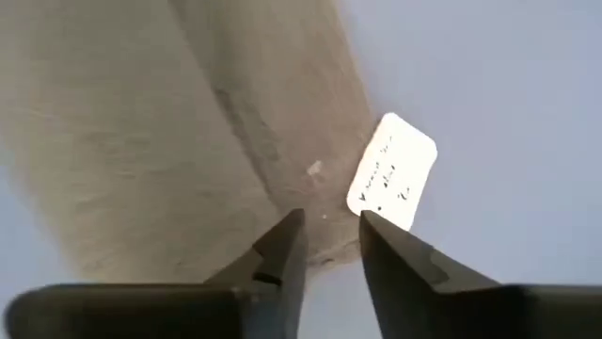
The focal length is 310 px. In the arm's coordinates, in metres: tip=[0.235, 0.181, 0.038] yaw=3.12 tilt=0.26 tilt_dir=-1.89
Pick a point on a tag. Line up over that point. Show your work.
Tag: at (392, 171)
Spot straight below the gripper: (317, 199)
Offset right in the image ≈ 0.038 m
Offset up in the image ≈ 0.014 m
Image right, in the arm's axes = (cos(yaw), sin(yaw)) = (cos(3.12), sin(3.12)) = (-1.000, 0.022)
Image up, in the arm's axes = (-sin(yaw), cos(yaw)) = (-0.022, -1.000)
Move = offset right * image right + offset up * image up = 0.038 * (-1.000, 0.022) + 0.014 * (-0.022, -1.000) = (-0.038, -0.013) m
Goal = tip + move = (0.235, 0.181) + (-0.038, -0.013) = (0.197, 0.168) m
Distance to move = sqrt((-0.038)^2 + (-0.013)^2) = 0.040 m
Lined up to begin with (within 0.02 m)? 0.040 >= 0.02, so no
